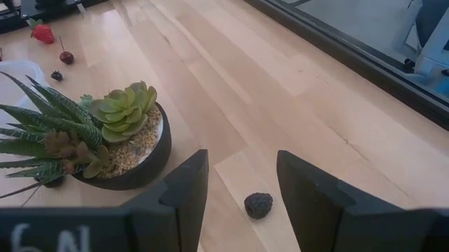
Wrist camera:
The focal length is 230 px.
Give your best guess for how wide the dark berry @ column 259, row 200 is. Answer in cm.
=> Something like 2.5 cm.
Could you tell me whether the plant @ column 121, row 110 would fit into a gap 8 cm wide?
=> yes
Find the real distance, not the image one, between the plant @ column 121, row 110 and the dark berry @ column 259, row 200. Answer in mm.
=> Close to 155 mm.
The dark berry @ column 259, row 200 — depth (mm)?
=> It's roughly 211 mm from the lens.
